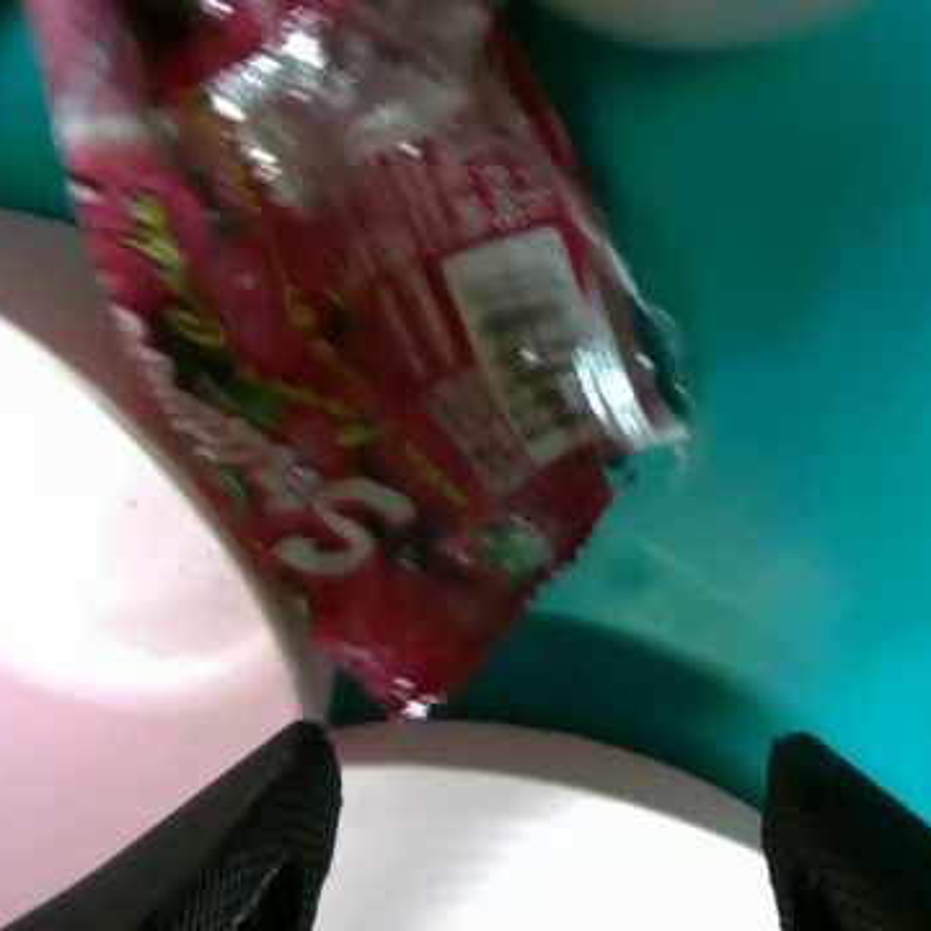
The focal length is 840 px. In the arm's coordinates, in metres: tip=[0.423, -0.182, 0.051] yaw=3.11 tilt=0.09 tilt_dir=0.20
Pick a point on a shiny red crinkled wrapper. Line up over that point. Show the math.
Shiny red crinkled wrapper: at (363, 275)
Spot straight below the gripper: (574, 529)
Error right in the picture ≈ -0.027 m
Error up in the picture ≈ 0.047 m
Picture right, in the arm's axes = (cos(yaw), sin(yaw)) = (cos(3.11), sin(3.11)) = (-1.000, 0.032)
Picture up, in the arm's axes = (-sin(yaw), cos(yaw)) = (-0.032, -1.000)
Move = error right × picture right + error up × picture up = -0.027 × (-1.000, 0.032) + 0.047 × (-0.032, -1.000) = (0.025, -0.048) m
New position = tip + move = (0.423, -0.182) + (0.025, -0.048) = (0.448, -0.230) m
Distance to move = √(0.025² + (-0.048)²) = 0.054 m
Lined up before the move (within 0.02 m)? 0.054 ≥ 0.02, so no
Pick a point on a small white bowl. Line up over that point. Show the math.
Small white bowl: at (14, 658)
Spot straight below the gripper: (574, 529)
Error right in the picture ≈ -0.110 m
Error up in the picture ≈ -0.034 m
Picture right, in the arm's axes = (cos(yaw), sin(yaw)) = (cos(3.11), sin(3.11)) = (-1.000, 0.032)
Picture up, in the arm's axes = (-sin(yaw), cos(yaw)) = (-0.032, -1.000)
Move = error right × picture right + error up × picture up = -0.110 × (-1.000, 0.032) + (-0.034) × (-0.032, -1.000) = (0.111, 0.030) m
New position = tip + move = (0.423, -0.182) + (0.111, 0.030) = (0.534, -0.152) m
Distance to move = √(0.111² + 0.030²) = 0.115 m
Lined up before the move (within 0.02 m)? 0.115 ≥ 0.02, so no
